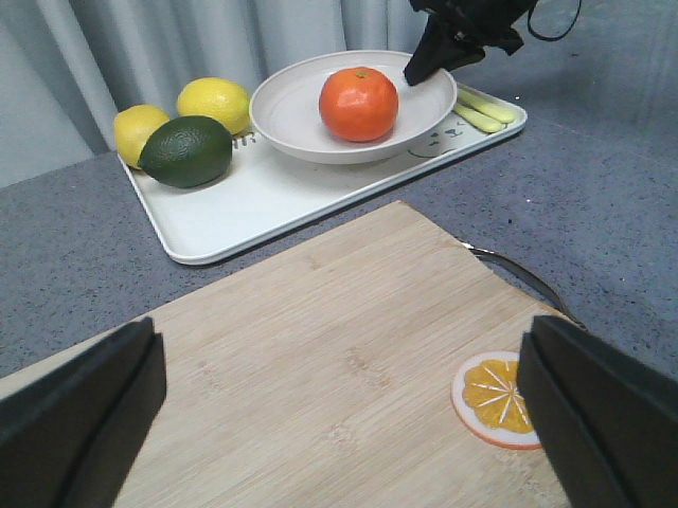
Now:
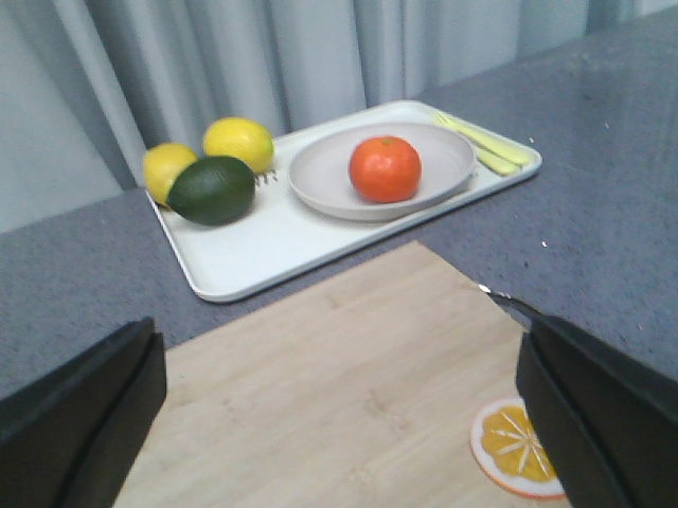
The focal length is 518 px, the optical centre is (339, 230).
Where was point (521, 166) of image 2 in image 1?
[506, 123]
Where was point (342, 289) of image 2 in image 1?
[322, 249]
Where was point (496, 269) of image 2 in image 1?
[479, 226]
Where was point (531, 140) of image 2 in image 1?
[516, 97]
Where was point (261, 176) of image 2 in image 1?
[238, 138]
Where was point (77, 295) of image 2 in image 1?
[47, 261]
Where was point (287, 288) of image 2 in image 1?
[266, 250]
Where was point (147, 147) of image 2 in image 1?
[120, 111]
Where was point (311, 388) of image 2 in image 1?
[290, 348]
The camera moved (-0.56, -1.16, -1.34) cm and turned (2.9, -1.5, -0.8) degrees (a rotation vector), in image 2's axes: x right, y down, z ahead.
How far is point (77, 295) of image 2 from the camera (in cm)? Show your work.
In image 1: (47, 261)
Lens distortion: small
With the camera's turn undone = (47, 261) rotated by (-2.9, 1.5, 0.8) degrees = (63, 283)
Disparity in x = 63 - 77 = -14 px
Pixels from centre = 63 - 339 = -276 px
Depth = (focal length × move right - pixels from centre × move ahead) / disparity = (518 × (-0.56) - (-276) × (-1.34)) / (-14) = (-290.08 - 369.84) / (-14) = -659.92 / (-14) = 47.1 cm
